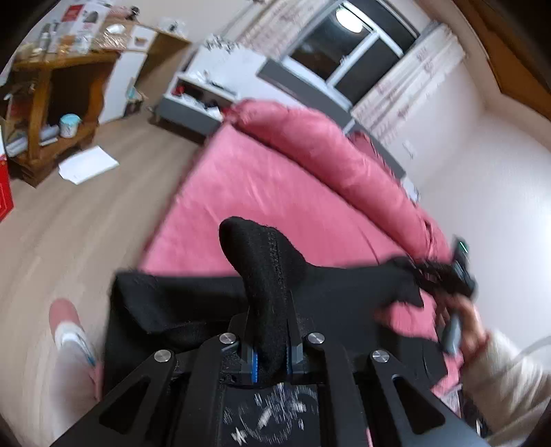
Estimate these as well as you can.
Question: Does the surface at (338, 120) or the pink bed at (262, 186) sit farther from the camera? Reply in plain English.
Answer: The surface at (338, 120) is the more distant one.

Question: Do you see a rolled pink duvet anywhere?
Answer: Yes.

